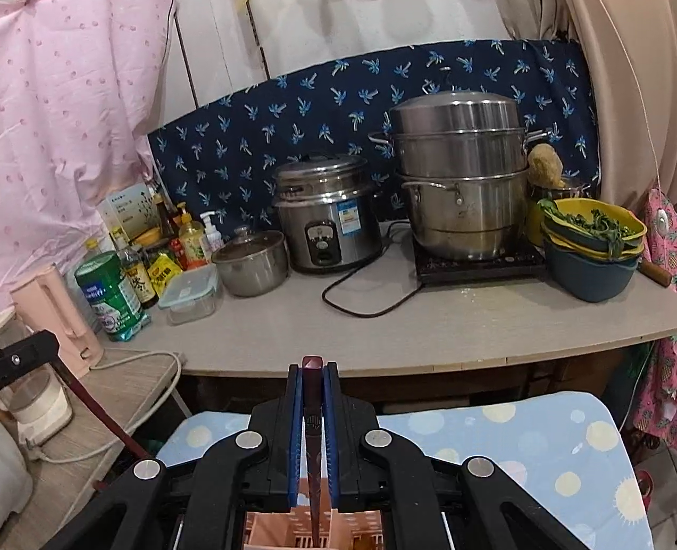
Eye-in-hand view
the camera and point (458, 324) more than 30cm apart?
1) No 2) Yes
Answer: 2
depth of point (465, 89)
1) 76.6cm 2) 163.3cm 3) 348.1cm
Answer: 1
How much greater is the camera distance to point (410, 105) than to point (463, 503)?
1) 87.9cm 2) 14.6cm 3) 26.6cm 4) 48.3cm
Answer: 4
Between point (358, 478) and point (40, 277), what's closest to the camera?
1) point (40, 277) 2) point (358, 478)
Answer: 2
